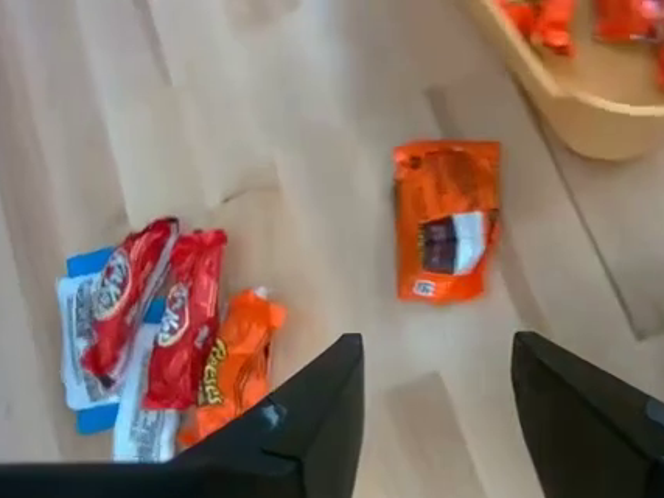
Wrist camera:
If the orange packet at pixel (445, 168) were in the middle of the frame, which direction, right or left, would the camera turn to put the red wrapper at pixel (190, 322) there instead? left
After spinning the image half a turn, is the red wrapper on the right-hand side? yes
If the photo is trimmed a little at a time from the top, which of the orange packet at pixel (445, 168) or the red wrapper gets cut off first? the orange packet
